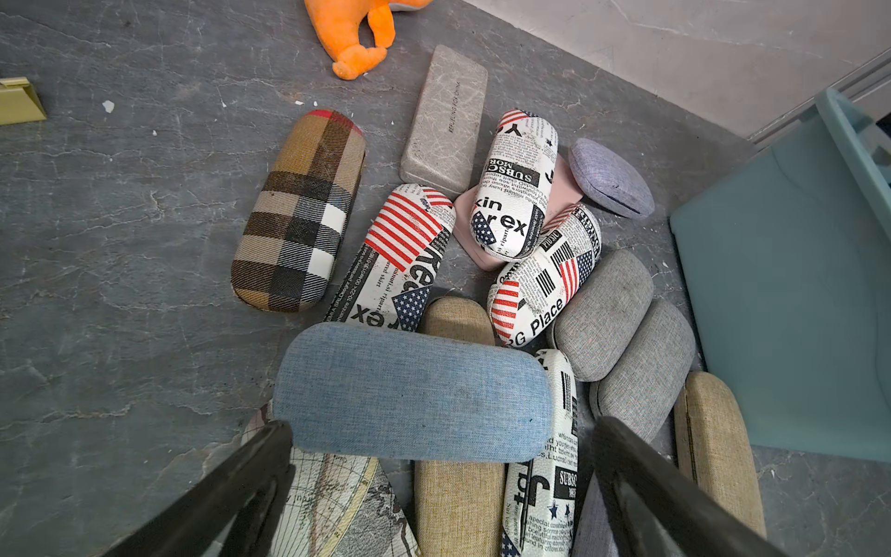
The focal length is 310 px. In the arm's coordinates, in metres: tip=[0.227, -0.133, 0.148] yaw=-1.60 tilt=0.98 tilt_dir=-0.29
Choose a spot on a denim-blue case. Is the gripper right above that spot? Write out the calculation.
Denim-blue case: at (415, 391)
Spot straight below the gripper: (393, 438)
Error right in the picture ≈ 0.009 m
Error up in the picture ≈ 0.020 m
Picture right, in the arm's axes = (cos(yaw), sin(yaw)) = (cos(-1.60), sin(-1.60)) = (-0.029, -1.000)
Picture up, in the arm's axes = (-sin(yaw), cos(yaw)) = (1.000, -0.029)
Move = error right * picture right + error up * picture up = 0.009 * (-0.029, -1.000) + 0.020 * (1.000, -0.029) = (0.020, -0.010) m
New position = tip + move = (0.227, -0.133) + (0.020, -0.010) = (0.247, -0.143) m
Distance to move = sqrt(0.020^2 + (-0.010)^2) = 0.022 m
Lined up (within 0.02 m)? 0.022 >= 0.02, so no
